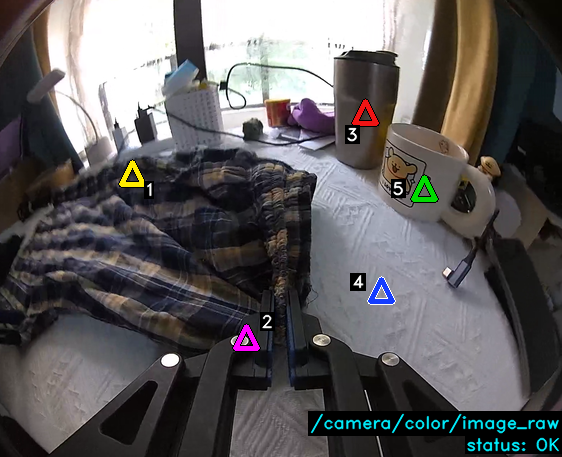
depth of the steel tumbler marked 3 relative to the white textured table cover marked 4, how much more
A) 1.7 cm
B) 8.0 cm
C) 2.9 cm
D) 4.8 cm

B) 8.0 cm

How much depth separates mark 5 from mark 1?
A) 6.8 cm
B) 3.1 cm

A) 6.8 cm

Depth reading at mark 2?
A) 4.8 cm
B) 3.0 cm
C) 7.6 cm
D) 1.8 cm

C) 7.6 cm

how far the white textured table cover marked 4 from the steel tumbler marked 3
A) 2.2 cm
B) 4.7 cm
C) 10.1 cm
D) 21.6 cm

D) 21.6 cm

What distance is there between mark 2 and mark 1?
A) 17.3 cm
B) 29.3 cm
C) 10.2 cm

B) 29.3 cm

